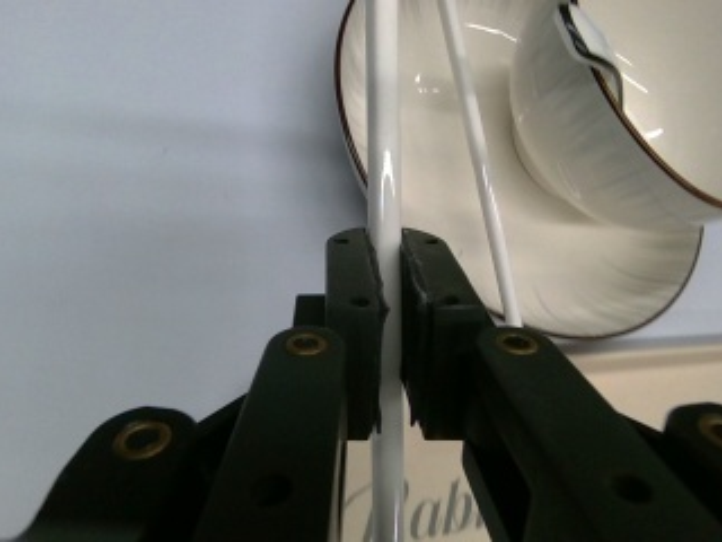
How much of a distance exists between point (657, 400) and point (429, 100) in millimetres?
169

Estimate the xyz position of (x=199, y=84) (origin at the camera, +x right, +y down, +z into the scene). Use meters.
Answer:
(-0.062, -0.071, 0.186)

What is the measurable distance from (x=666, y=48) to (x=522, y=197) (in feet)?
0.30

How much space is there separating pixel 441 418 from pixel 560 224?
0.17 meters

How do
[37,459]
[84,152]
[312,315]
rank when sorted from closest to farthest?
1. [312,315]
2. [37,459]
3. [84,152]

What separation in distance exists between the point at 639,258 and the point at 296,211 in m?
0.15

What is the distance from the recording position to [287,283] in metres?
0.18

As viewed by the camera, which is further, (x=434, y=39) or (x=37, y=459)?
(x=434, y=39)

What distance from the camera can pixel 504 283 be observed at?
0.19 m

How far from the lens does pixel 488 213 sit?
20.7cm

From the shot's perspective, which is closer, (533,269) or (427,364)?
(427,364)

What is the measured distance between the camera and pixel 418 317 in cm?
8.3

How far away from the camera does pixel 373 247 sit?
0.10 m

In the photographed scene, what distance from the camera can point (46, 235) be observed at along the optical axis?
15.1 cm

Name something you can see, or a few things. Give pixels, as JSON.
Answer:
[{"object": "thin white plastic chopstick", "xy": [380, 136]}]

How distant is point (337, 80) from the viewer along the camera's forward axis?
0.17 metres

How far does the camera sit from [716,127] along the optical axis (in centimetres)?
21.2

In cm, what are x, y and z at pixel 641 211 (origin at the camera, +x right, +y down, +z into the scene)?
(10.0, -2.1, 17.5)
